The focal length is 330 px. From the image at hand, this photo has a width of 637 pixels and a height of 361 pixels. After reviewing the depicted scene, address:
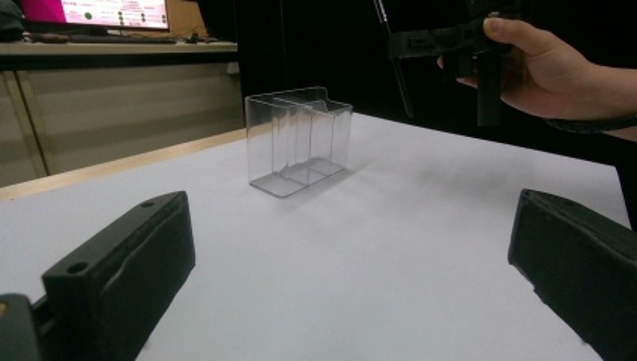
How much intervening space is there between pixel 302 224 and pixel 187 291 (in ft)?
0.393

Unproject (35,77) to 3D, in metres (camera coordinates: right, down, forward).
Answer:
(-0.995, -0.363, 1.137)

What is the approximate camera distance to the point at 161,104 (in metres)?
1.527

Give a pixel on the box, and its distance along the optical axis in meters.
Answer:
(298, 139), 0.346 meters

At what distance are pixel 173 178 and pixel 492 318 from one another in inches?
13.80

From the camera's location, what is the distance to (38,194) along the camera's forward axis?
1.089 ft

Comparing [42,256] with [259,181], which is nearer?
[42,256]

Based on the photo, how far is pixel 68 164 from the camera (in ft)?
4.265

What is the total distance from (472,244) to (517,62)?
20.7 centimetres

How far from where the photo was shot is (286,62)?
1221 millimetres

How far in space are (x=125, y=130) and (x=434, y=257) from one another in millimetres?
1527

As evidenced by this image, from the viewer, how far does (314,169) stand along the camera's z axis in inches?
15.15

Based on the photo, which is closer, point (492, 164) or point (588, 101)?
point (588, 101)

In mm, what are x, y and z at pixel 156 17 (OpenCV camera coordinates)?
(-811, -820, 1622)

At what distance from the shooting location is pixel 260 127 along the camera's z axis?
0.350 meters

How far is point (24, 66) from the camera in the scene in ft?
2.757

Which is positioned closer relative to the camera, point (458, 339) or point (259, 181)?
point (458, 339)

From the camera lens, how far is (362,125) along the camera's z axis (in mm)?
647
